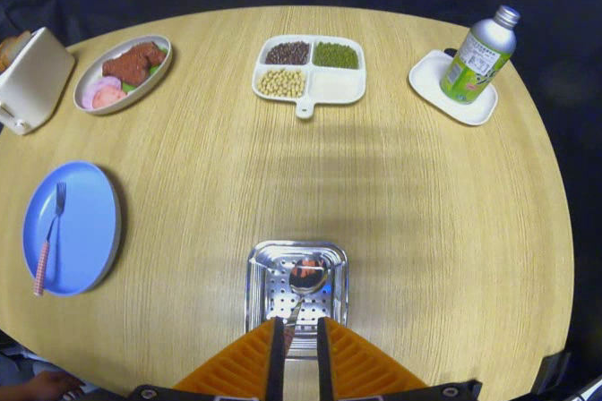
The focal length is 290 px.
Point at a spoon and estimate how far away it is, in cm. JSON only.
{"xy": [306, 277], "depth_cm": 30.0}
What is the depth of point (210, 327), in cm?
29.6
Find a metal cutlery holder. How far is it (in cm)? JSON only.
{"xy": [268, 292], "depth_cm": 30.1}
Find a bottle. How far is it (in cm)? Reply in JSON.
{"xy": [479, 56], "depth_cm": 27.0}
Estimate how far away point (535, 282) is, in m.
0.293
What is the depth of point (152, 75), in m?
0.376
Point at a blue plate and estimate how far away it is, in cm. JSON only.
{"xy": [84, 246], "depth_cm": 32.1}
